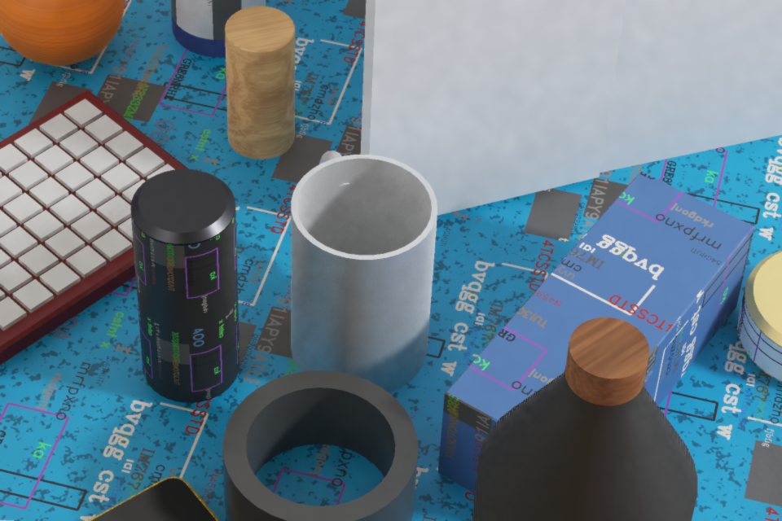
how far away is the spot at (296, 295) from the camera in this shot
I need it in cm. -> It's 115.6cm away.
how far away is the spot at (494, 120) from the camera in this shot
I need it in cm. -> It's 123.5cm away.
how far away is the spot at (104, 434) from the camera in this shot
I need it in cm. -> It's 116.2cm away.
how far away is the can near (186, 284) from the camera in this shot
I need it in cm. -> It's 110.3cm away.
